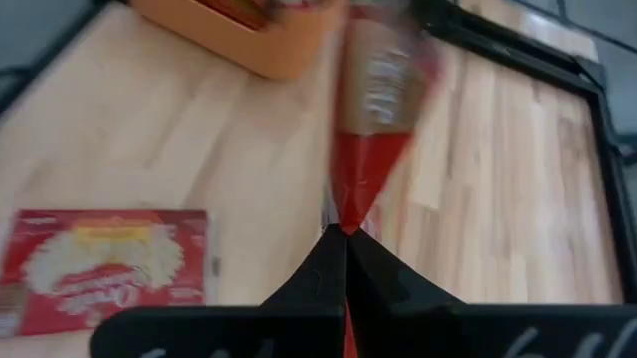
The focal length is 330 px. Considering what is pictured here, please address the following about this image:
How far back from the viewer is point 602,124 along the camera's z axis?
52.0 centimetres

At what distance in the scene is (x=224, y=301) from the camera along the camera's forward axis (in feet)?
0.96

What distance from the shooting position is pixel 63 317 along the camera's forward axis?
0.25 meters

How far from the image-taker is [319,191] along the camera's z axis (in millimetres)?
364

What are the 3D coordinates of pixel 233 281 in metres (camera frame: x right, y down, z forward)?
(-0.080, 0.097, 0.303)

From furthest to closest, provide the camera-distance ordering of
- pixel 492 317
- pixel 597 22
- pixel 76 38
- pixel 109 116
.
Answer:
1. pixel 597 22
2. pixel 76 38
3. pixel 109 116
4. pixel 492 317

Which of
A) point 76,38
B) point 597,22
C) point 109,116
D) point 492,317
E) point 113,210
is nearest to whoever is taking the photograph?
point 492,317

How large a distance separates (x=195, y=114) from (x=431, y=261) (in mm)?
315

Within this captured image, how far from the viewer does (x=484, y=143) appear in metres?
0.46

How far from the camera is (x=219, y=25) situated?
1.164 ft

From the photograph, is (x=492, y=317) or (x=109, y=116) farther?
(x=109, y=116)

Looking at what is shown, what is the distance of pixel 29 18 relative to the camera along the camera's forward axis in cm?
37.3

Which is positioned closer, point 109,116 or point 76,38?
point 109,116

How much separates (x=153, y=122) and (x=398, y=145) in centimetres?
32.0

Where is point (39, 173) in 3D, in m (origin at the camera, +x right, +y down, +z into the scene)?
(-0.266, -0.005, 0.302)

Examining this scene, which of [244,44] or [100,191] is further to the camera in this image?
[244,44]

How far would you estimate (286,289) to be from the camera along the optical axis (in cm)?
6.3

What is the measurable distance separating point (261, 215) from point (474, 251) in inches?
9.88

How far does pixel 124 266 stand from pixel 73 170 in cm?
11.7

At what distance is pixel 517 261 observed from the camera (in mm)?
387

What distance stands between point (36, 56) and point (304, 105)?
30.5 cm

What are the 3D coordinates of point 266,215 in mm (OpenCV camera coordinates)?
(-54, 38, 338)

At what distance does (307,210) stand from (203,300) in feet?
0.44
